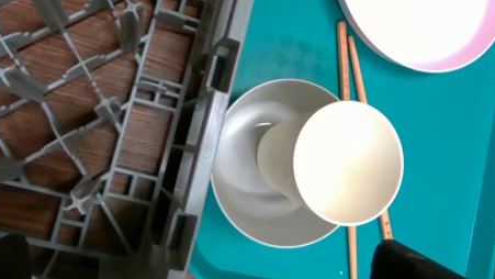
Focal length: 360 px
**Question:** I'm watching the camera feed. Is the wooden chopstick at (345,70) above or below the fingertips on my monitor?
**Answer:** above

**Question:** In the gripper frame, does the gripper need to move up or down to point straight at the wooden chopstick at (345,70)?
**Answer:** down

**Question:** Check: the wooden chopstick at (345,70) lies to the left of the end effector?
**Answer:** no

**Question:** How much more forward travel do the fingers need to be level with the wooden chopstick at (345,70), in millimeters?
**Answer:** 232

